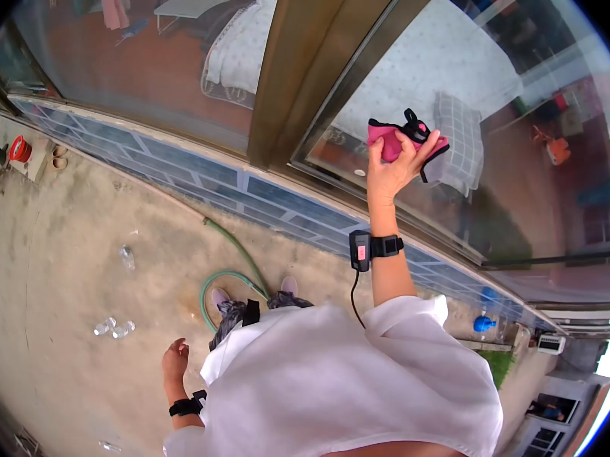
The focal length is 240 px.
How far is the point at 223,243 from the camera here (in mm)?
1279

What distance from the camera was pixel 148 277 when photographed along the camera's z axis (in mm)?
1113

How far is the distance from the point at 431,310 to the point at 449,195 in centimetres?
193.5

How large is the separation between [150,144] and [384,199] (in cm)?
68.6

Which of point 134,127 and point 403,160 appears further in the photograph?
point 134,127

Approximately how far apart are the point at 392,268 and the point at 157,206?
1.309 m

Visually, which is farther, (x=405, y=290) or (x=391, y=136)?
(x=405, y=290)

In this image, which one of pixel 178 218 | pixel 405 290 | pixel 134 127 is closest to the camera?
pixel 405 290

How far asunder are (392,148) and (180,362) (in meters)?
0.616

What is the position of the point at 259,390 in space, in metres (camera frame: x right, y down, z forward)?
(-0.049, 0.181, 0.214)

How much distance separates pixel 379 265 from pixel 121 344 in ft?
4.995

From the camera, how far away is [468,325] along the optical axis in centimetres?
174.4

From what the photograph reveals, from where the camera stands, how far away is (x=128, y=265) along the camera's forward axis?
105.5 cm

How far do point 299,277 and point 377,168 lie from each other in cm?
108.6

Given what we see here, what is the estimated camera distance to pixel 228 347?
0.360 m

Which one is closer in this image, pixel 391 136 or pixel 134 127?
pixel 391 136

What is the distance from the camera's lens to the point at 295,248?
1.406 m

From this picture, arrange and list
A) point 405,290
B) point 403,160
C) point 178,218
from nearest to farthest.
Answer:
point 403,160 → point 405,290 → point 178,218

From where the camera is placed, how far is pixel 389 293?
381 mm

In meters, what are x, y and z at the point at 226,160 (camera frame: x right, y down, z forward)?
(-0.215, -0.189, 0.607)

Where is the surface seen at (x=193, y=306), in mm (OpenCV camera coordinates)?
(-633, 446, 1180)

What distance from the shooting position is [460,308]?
1710 millimetres

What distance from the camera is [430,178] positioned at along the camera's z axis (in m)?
0.329
